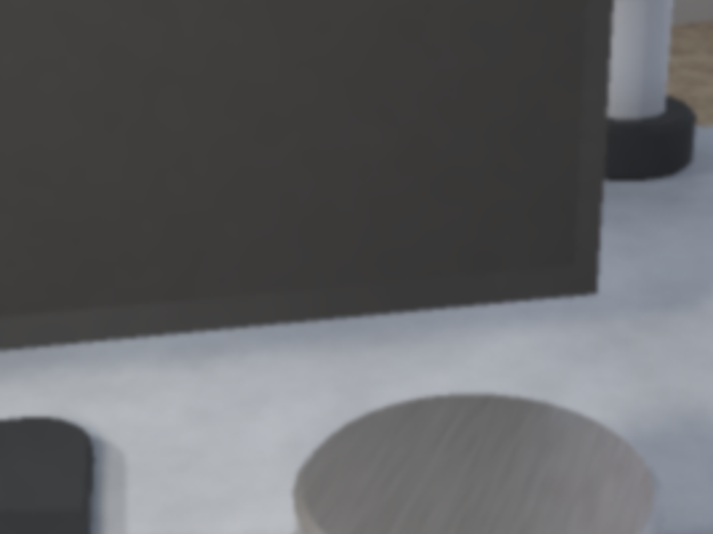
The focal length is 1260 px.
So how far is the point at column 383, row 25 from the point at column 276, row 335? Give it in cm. approximately 23.6 centimetres
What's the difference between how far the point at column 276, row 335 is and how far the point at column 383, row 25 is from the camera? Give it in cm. approximately 20.9 centimetres
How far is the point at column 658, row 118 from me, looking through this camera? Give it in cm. approximately 75.6 centimetres
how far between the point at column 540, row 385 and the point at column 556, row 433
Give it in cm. approximately 26.6 centimetres
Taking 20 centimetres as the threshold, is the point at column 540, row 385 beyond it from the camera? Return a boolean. true
